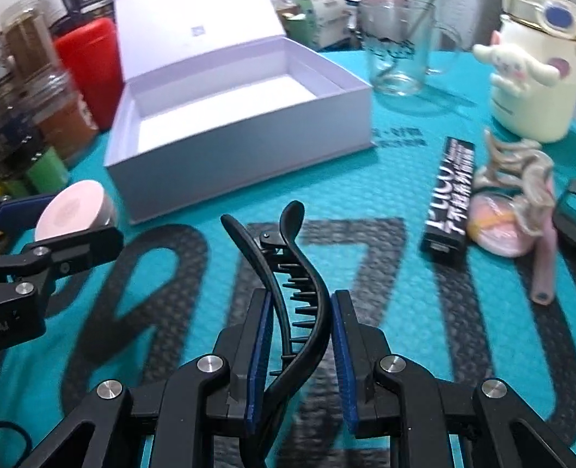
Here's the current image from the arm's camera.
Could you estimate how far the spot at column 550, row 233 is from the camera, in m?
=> 0.174
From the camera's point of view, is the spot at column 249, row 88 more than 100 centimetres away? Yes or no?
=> No.
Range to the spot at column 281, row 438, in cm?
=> 13.7
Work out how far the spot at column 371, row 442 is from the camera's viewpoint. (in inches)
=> 5.1
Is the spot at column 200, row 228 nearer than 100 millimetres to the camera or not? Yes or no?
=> No.
